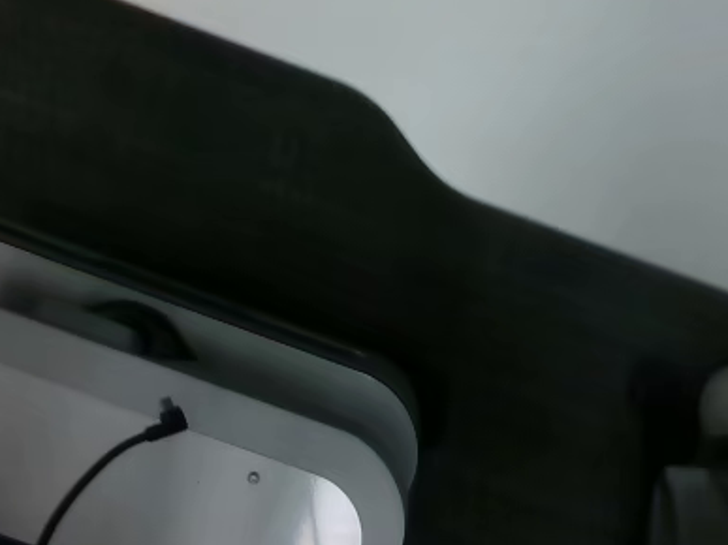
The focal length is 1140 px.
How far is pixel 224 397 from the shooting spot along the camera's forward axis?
58.9 cm

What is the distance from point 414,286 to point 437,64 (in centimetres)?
81.2

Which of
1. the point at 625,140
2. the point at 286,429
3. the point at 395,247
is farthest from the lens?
the point at 395,247

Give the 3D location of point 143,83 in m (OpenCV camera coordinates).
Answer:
(-0.237, -0.205, 1.251)

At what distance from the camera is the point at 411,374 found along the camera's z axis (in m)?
1.258

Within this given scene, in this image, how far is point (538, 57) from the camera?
1.418 feet

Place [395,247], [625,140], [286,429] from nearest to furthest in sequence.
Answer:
[625,140], [286,429], [395,247]

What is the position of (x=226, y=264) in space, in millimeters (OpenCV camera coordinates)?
(-150, -9, 1265)

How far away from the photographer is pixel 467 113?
1.440 feet

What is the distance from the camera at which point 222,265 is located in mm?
1265

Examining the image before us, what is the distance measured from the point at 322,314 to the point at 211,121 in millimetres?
243

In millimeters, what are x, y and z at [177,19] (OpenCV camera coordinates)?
(-72, -99, 449)

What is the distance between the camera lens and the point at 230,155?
1.248 meters

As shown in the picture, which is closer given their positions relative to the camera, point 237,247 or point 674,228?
point 674,228

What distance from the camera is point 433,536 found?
1.284m

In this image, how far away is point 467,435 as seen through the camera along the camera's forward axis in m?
1.261

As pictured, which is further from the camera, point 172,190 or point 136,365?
point 172,190

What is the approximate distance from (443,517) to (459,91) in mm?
910

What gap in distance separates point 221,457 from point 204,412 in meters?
0.025

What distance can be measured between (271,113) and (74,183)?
0.761 ft

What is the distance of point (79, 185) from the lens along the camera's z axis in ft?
4.180

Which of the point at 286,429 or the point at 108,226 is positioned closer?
the point at 286,429

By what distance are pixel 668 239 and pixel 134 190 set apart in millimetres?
911
